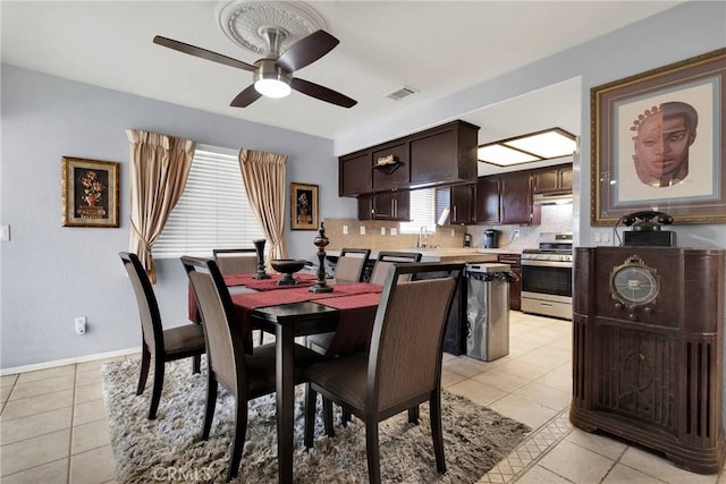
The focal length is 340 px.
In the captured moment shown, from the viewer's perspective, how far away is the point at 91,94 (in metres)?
3.02

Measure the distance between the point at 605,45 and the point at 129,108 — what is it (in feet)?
12.7

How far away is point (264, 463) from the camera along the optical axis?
161 cm

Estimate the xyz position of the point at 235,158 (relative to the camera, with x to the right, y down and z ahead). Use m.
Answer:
(-1.45, -0.95, 3.85)

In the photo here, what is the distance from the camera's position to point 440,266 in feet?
4.38

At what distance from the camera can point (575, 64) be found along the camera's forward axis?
7.58 feet

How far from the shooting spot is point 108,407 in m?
2.16

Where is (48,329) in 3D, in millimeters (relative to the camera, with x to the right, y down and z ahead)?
(-2664, 739, 2873)

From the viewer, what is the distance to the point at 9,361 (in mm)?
2727

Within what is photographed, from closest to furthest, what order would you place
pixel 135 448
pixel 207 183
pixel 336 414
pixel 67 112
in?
pixel 135 448 → pixel 336 414 → pixel 67 112 → pixel 207 183

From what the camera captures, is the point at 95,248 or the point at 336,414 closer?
the point at 336,414

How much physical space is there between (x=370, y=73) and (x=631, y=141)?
1866 mm

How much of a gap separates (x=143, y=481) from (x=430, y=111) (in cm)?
340

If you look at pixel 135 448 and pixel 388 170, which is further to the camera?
pixel 388 170

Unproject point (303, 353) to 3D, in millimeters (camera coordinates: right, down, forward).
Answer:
(-327, 610, 1862)

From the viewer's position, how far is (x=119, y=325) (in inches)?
126

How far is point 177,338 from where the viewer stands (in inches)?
84.0

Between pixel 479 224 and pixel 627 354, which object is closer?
pixel 627 354

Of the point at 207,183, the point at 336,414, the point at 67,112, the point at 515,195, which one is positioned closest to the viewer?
the point at 336,414

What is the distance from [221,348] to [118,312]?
2.30 meters

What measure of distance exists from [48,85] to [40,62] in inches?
9.0

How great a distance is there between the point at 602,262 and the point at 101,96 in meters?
4.13

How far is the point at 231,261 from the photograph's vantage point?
3.13 metres
